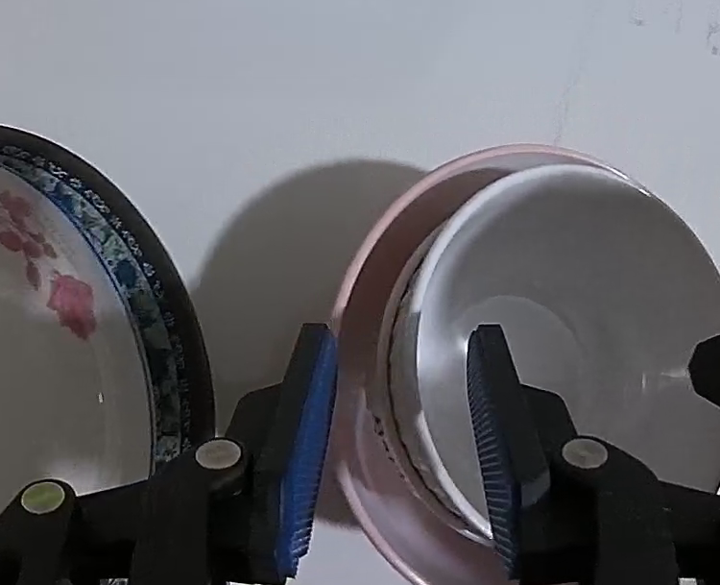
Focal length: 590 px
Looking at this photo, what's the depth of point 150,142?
Around 23.0 cm
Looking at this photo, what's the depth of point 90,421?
Around 18.8 cm
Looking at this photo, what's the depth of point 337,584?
Around 21.4 cm
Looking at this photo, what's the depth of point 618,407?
Around 19.6 cm
